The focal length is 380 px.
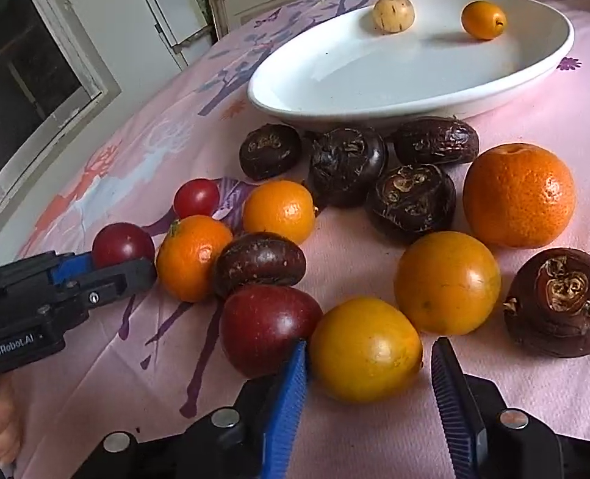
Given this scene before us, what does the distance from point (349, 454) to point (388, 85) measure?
24.4 cm

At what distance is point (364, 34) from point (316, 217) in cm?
25.4

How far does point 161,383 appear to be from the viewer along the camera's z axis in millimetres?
175

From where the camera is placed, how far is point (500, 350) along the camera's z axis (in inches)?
4.46

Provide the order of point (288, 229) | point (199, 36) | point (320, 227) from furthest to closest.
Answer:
point (199, 36) → point (320, 227) → point (288, 229)

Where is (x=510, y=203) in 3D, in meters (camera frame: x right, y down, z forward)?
(0.075, -0.014, 0.116)

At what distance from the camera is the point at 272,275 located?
153mm

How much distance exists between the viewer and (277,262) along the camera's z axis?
15.3cm

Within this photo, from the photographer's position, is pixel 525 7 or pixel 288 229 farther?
pixel 525 7

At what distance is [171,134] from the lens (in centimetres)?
40.0

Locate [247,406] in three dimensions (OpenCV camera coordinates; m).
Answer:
(-0.013, 0.040, 0.086)

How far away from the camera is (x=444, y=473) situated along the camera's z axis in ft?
0.310

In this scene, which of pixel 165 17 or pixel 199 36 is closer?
pixel 165 17

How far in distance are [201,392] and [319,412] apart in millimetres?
62

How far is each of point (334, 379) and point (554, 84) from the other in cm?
23.7

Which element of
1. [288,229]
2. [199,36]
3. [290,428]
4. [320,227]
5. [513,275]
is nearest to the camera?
[290,428]

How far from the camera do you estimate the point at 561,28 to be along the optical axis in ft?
0.617

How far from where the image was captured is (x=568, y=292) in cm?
9.6

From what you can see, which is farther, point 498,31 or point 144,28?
point 144,28

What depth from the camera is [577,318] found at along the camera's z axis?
0.090 metres

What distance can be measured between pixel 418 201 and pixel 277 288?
0.228 ft

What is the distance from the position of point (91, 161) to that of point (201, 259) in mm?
398

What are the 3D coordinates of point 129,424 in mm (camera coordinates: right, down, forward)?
(-90, 92, 165)
